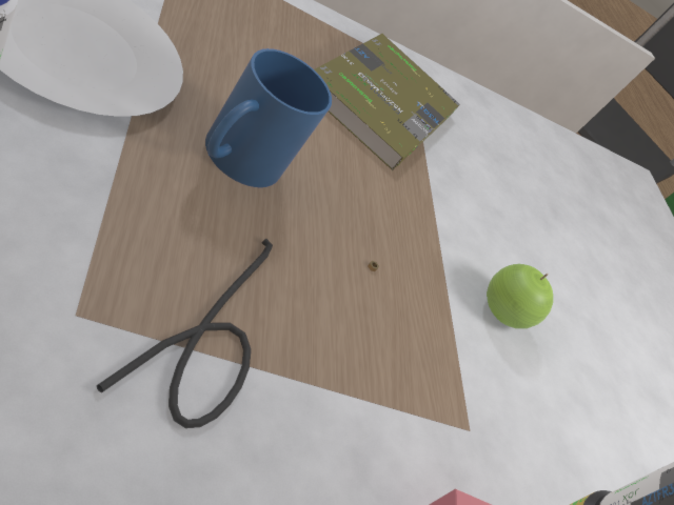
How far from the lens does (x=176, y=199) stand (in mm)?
635

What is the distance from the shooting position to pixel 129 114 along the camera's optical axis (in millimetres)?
646

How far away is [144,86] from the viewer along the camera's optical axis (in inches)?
27.15

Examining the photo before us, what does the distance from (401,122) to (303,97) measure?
218mm

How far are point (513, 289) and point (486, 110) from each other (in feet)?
1.471

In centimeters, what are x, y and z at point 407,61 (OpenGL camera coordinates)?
(10.0, 27.2, -100.5)

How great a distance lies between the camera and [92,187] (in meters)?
0.592

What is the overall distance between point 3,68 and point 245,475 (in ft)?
1.285

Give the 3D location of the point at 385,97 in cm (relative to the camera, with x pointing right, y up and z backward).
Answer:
(6.3, 20.0, -90.8)

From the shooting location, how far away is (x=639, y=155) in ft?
7.473

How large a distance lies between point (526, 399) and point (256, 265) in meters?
0.318

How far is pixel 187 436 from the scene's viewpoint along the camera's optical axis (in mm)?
502

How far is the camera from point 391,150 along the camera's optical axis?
846 millimetres

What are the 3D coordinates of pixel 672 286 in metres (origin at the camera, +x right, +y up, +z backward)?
(0.517, -0.053, -1.084)

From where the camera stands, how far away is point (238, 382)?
0.544m

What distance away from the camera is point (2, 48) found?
0.531 metres
